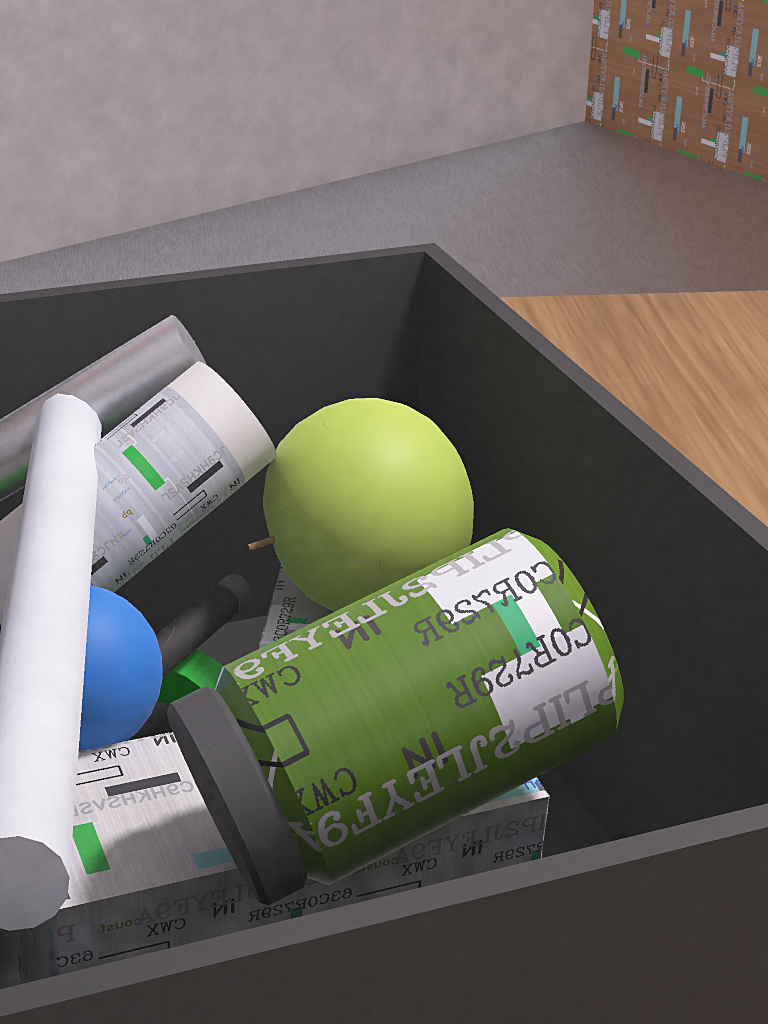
Query: Out of the jar at x=399, y=713 and the point at x=547, y=458, which one is the farther away?
Result: point at x=547, y=458
Query: how far between the point at x=272, y=248 and the jar at x=399, y=713
Measure in mm. Leave out the unit.
Result: 2860
Query: How far into the scene is the point at x=520, y=825, counting from the camera? Measure in mm. Leave out the unit.
Result: 601
Query: Guess how far the point at x=51, y=929 is from the lens. Measure in mm. Leave out the unit.
Result: 556
Query: Compare the depth of the point at x=743, y=620 and the point at x=272, y=248. Which is farther?
Result: point at x=272, y=248
Query: How much distance separates the camera from the point at x=425, y=200? Measure in mm. Leave out the unit.
Result: 3569
